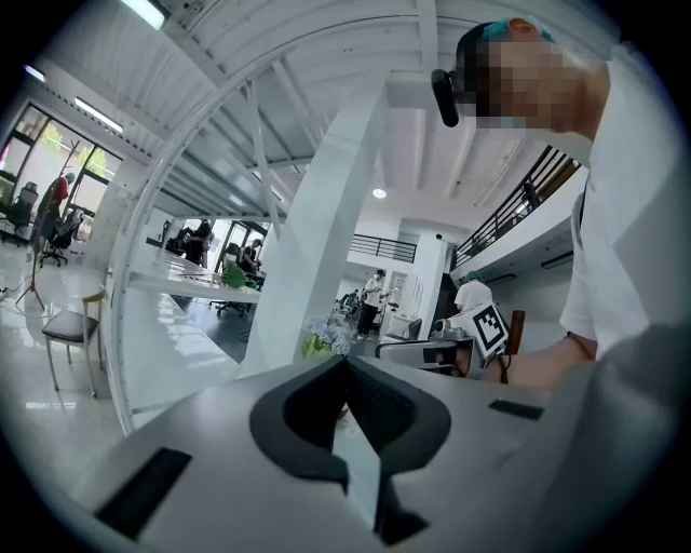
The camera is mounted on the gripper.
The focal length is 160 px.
### Which lies at a shorter distance from the camera: the point at column 340, row 138 or the point at column 391, row 323?
A: the point at column 340, row 138 B: the point at column 391, row 323
A: the point at column 340, row 138

### What's the depth of the point at column 405, row 152 in this frame?
A: 831 in B: 1800 in C: 384 in D: 177 in
D: 177 in

### Can you tell how far the point at column 263, row 212 is from the camera?
A: 48 in B: 32 in
B: 32 in

### Looking at this photo, what's the depth of the point at column 314, row 310?
A: 22 in B: 14 in C: 57 in D: 35 in
A: 22 in

### I need to know which is nearer the camera, the point at column 425, row 179 or the point at column 324, row 172.
A: the point at column 425, row 179 B: the point at column 324, row 172
B: the point at column 324, row 172

